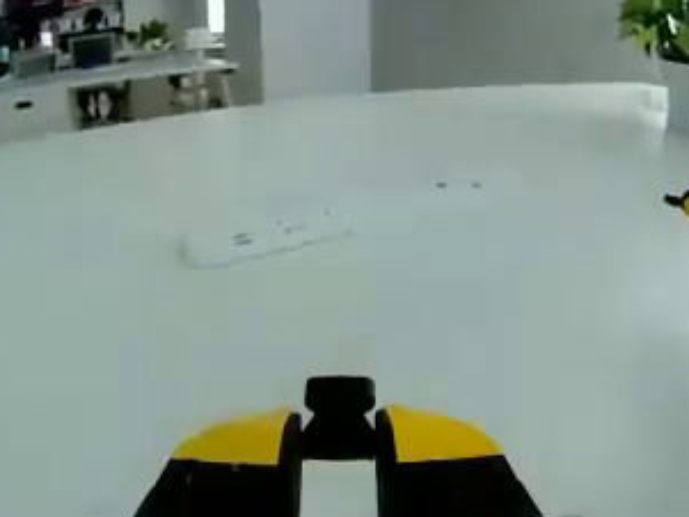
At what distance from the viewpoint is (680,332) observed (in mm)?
218

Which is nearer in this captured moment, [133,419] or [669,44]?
[133,419]

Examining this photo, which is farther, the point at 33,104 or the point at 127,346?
the point at 33,104

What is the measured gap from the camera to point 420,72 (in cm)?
317.9

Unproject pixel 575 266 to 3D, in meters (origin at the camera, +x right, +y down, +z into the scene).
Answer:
(0.150, 0.009, 0.291)

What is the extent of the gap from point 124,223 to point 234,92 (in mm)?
2312

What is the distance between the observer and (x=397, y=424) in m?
0.103

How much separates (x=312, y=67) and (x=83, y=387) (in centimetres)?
231.7

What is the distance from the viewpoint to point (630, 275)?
0.276m

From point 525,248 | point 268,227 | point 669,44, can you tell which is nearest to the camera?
point 525,248

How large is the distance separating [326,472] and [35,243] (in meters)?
0.278

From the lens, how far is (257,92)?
7.380 ft

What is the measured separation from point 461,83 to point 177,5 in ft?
11.735

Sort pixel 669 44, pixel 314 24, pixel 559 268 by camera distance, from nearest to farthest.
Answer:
pixel 559 268 < pixel 669 44 < pixel 314 24

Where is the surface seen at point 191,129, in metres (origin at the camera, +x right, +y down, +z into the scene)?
(-0.220, -0.181, 0.653)

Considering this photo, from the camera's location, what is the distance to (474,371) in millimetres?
208

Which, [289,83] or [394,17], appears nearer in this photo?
[289,83]

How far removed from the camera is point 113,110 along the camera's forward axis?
3.216 m

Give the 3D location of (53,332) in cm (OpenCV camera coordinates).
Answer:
(-14.9, 4.4, 21.8)

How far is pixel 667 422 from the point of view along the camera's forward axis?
16.5 centimetres

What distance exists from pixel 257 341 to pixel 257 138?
0.422 metres

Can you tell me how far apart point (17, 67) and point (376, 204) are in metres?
3.053

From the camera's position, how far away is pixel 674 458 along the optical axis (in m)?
0.147
